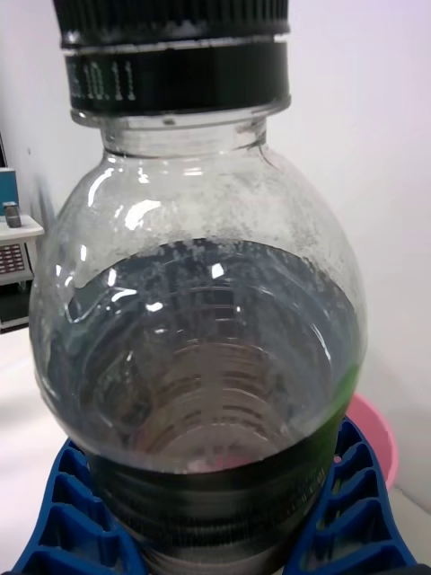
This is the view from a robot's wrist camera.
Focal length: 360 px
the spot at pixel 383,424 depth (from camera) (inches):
11.2
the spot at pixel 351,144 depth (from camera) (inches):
16.3
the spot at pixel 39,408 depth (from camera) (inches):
25.1
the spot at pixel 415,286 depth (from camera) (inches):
15.6
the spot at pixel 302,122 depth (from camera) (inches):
18.3
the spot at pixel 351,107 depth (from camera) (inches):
15.9
